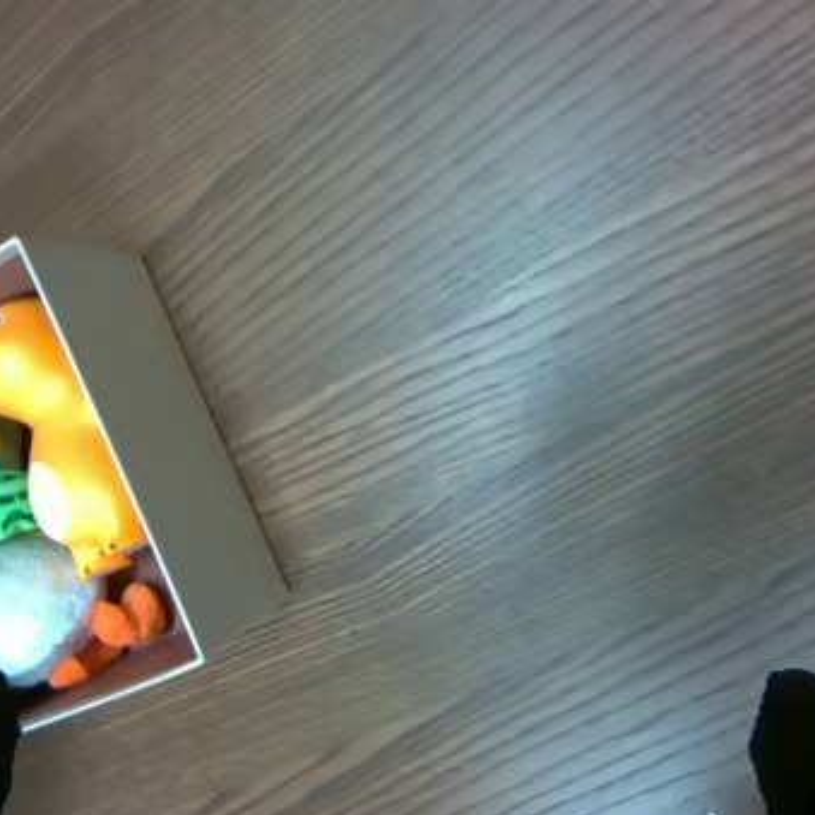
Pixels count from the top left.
TCP to the orange toy located at x=25, y=383 along tool axis (inches) ... 10.4
the orange toy located at x=25, y=383 horizontal side vs hand ... left
